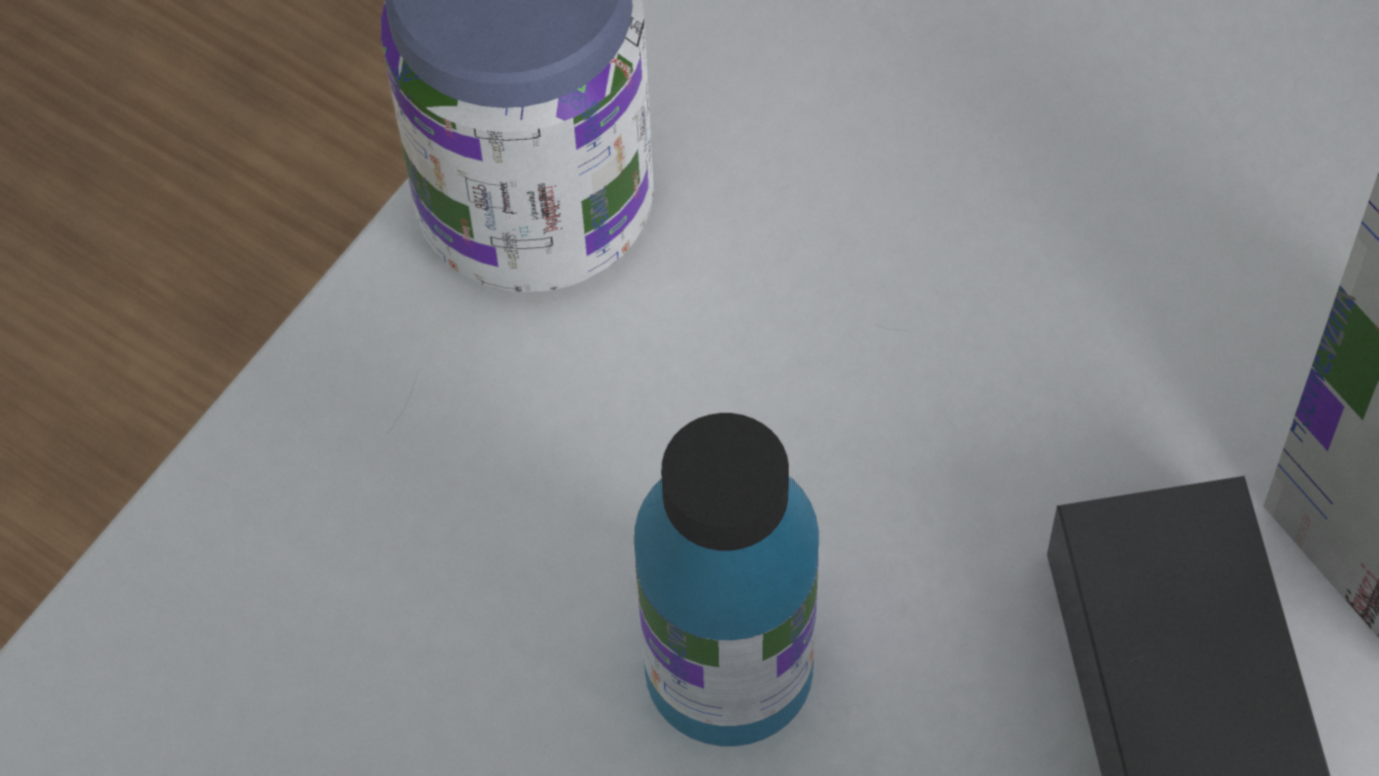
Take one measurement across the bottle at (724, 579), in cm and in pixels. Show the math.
Physical size ≈ 4.4 cm
Endpoints: (636, 579), (817, 579)
Size in the image = 817 - 636 = 181 px
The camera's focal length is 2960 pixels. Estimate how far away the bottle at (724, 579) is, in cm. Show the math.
Distance from the camera = focal length * physical size / size in the image = 2960 * 4.4 / 181 = 72.0 cm
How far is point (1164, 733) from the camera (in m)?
0.751
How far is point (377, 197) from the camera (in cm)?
167.8
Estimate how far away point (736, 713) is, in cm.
76.5
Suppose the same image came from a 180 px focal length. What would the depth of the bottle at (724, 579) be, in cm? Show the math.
Distance from the camera = focal length * physical size / size in the image = 180 * 4.4 / 181 = 4.4 cm
